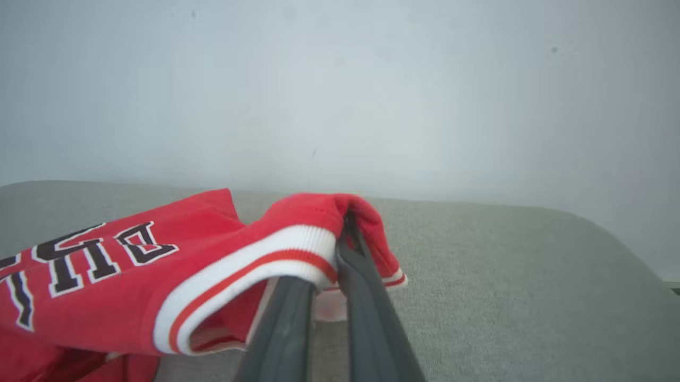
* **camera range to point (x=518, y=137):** 16.6 inches.
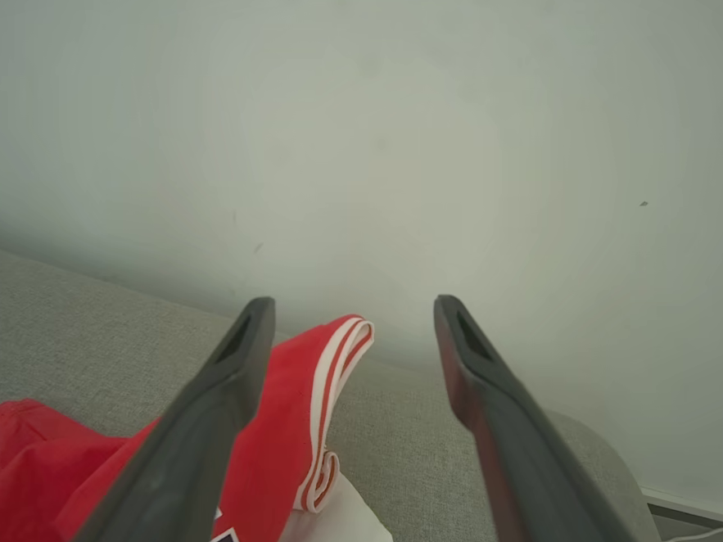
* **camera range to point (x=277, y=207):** 16.7 inches.
